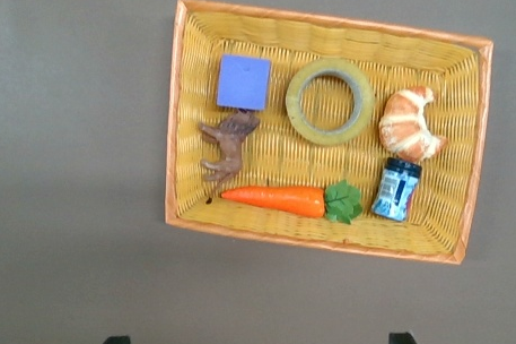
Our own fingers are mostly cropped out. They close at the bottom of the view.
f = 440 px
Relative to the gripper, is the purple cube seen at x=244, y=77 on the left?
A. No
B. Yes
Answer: B
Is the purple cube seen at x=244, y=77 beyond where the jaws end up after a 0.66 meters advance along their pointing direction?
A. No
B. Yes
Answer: A
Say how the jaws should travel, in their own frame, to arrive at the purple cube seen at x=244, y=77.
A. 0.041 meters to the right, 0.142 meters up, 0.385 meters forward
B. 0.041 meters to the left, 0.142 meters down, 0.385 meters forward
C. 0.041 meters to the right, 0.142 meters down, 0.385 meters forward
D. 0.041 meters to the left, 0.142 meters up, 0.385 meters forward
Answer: D
